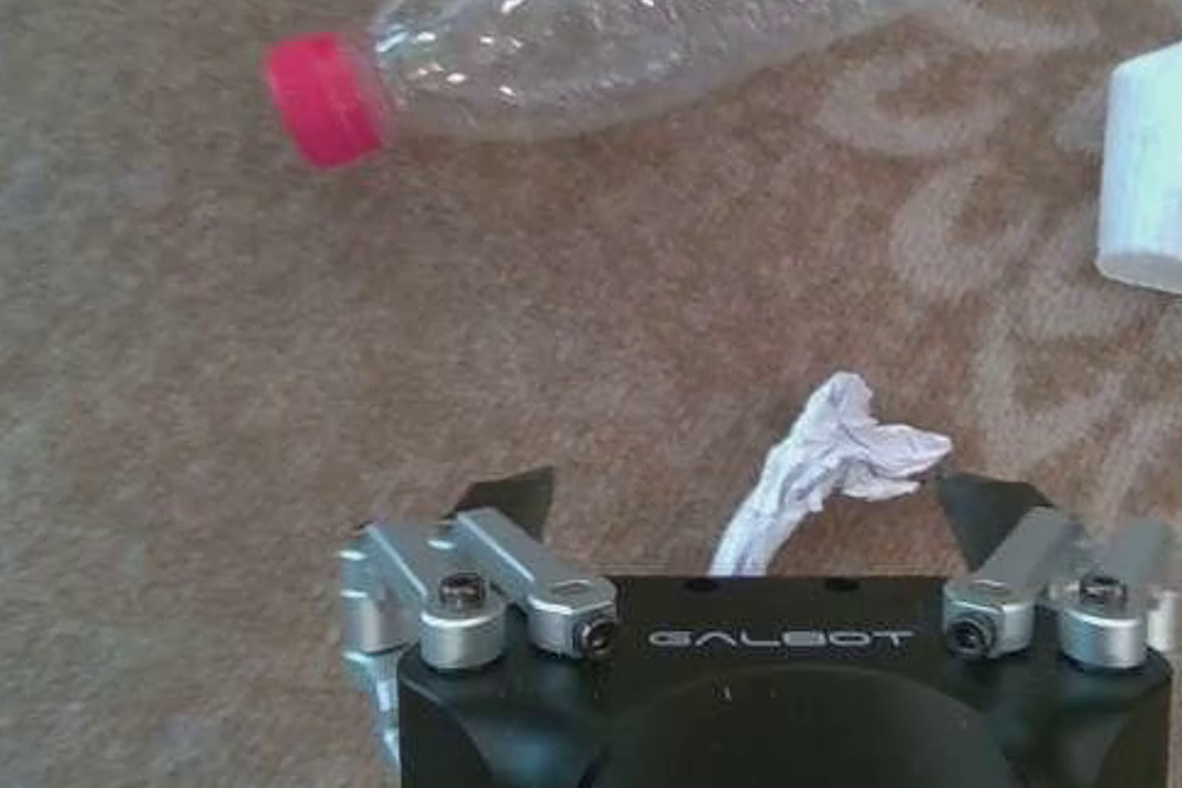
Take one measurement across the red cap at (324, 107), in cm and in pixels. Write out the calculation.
Real span: about 3.0 cm
Edges: (300, 37), (343, 162)
Apparent span = sqrt((343 - 300)^2 + (162 - 37)^2) = 132 px
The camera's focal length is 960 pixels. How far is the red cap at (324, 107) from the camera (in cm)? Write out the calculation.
Depth = focal length * real span / apparent span = 960 * 3.0 / 132 = 21.8 cm
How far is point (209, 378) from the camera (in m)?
0.239
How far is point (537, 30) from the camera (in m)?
0.227
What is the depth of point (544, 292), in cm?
25.4
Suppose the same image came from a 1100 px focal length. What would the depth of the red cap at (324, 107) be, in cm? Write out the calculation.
Depth = focal length * real span / apparent span = 1100 * 3.0 / 132 = 25.0 cm
